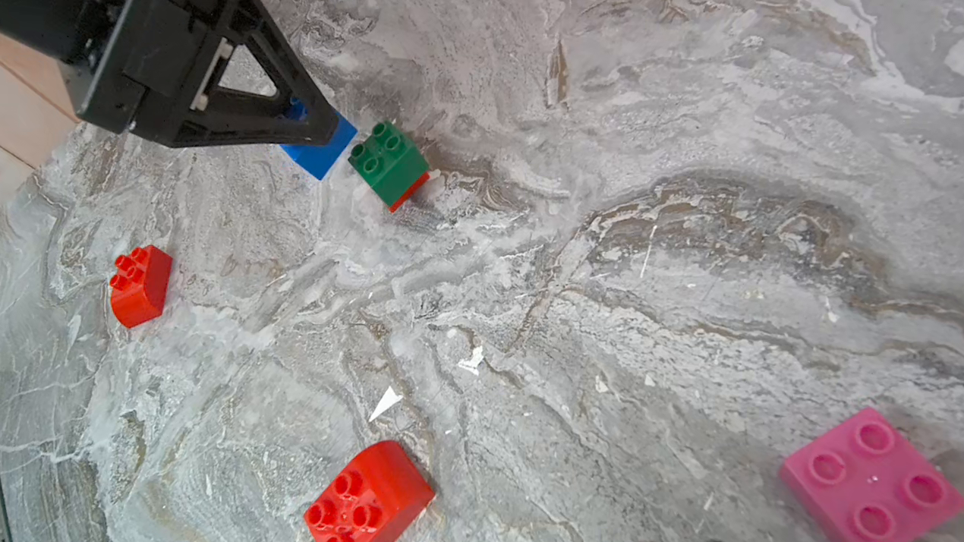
If you numbered the pink brick at pixel 872,483 and the loose red brick at pixel 368,512 from right to left, which would get number 1: the loose red brick at pixel 368,512 or the pink brick at pixel 872,483?
=> the pink brick
Placing cropped thumbnails of the loose red brick at pixel 368,512 and the pink brick at pixel 872,483 side by side in their original left-to-right order, which would be at the right end, the pink brick at pixel 872,483 or the loose red brick at pixel 368,512?
=> the pink brick
